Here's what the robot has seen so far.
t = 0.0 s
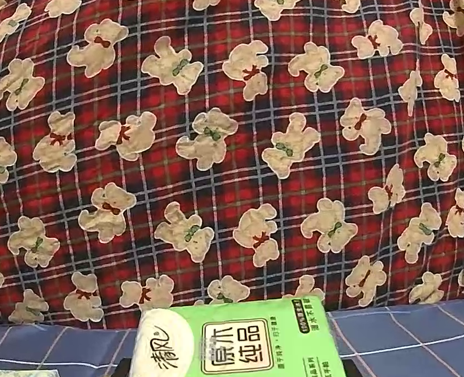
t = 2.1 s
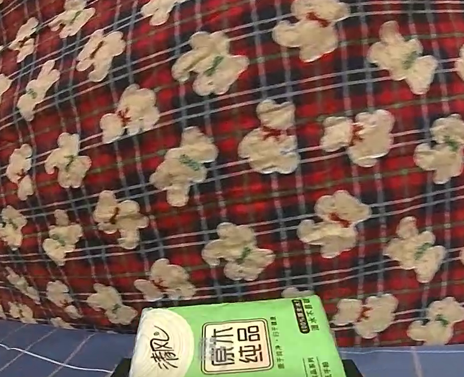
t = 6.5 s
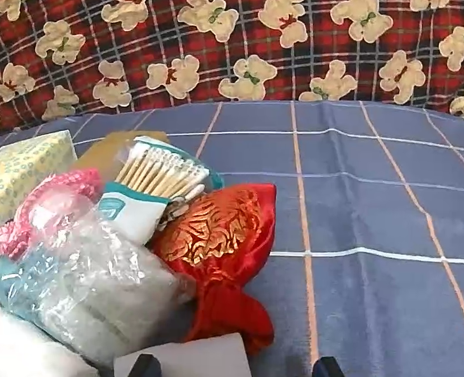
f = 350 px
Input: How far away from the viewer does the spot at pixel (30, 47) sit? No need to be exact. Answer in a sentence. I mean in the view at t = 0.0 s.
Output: It's about 0.36 meters away.
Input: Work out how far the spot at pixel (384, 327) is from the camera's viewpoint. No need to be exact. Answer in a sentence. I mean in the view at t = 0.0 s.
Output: The camera is 0.38 meters from the spot at pixel (384, 327).
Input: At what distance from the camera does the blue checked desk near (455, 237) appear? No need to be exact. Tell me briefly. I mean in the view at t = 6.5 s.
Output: Approximately 0.20 meters.
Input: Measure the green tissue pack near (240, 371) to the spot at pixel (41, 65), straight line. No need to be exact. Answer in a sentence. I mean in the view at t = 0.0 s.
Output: That's roughly 0.43 meters.
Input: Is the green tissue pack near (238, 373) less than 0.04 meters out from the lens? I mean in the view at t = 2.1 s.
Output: nope
